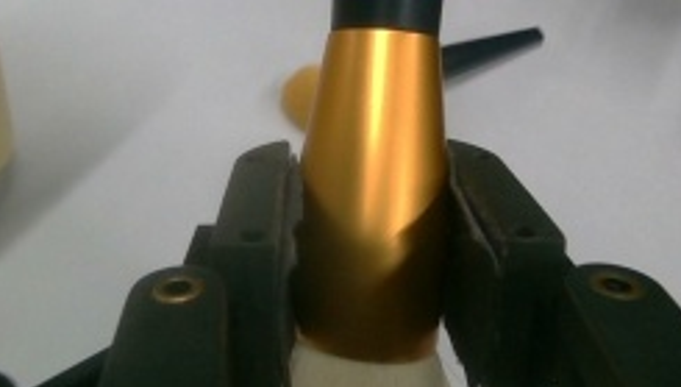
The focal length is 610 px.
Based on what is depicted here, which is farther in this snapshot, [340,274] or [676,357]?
[340,274]

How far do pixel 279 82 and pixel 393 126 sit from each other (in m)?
0.210

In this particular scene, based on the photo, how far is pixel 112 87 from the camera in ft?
0.829

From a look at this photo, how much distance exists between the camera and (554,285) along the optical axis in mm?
71

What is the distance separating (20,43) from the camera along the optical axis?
0.252m

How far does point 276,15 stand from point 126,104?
0.323ft

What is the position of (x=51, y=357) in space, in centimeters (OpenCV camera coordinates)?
(-9.0, 5.1, 18.7)

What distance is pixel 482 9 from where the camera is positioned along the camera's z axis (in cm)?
35.9

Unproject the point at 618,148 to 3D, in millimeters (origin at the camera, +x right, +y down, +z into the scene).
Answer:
(144, -24, 320)

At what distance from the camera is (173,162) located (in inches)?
9.43

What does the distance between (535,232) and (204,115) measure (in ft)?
0.677

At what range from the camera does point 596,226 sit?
0.283 meters

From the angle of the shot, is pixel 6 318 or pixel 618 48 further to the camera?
pixel 618 48

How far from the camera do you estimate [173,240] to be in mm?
221

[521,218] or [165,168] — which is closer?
[521,218]

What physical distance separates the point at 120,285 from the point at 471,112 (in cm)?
18.6

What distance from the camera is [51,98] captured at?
0.240 metres

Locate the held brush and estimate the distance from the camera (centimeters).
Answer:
[371, 182], 7.9 centimeters
